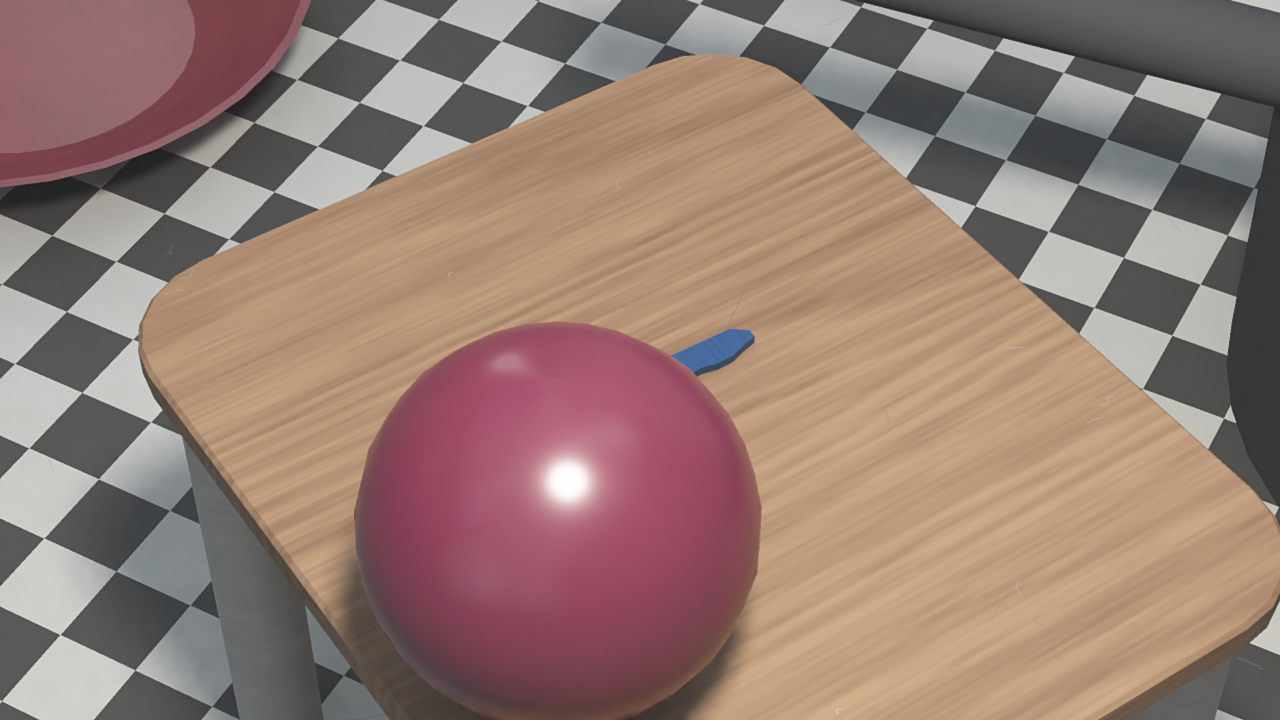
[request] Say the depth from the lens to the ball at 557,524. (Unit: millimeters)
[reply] 375 mm
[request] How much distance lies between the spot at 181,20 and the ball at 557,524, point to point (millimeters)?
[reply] 434 mm
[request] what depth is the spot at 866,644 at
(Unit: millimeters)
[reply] 433 mm
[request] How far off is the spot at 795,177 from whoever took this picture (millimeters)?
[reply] 518 mm
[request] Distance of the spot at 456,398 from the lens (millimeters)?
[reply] 388 mm
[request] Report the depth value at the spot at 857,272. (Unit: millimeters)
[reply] 498 mm
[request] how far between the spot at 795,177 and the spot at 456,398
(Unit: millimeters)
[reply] 150 mm
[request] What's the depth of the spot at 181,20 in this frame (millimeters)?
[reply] 769 mm
